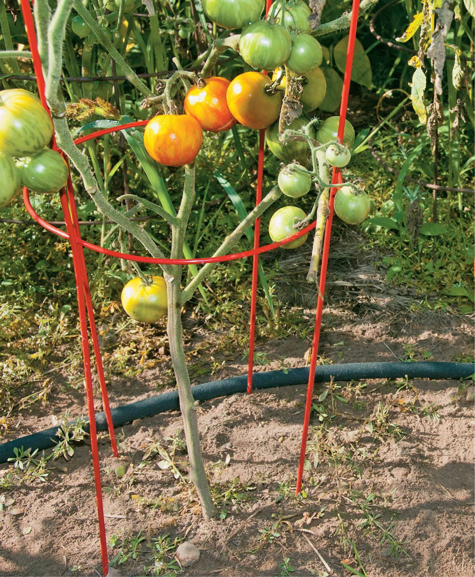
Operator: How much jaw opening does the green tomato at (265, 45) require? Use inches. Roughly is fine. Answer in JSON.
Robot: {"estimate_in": 2}
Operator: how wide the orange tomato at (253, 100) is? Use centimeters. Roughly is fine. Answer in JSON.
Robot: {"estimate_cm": 6}
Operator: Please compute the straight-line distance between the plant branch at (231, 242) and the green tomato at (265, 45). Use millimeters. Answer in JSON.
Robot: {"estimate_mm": 285}
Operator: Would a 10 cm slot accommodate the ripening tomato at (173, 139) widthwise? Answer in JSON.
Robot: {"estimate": true}
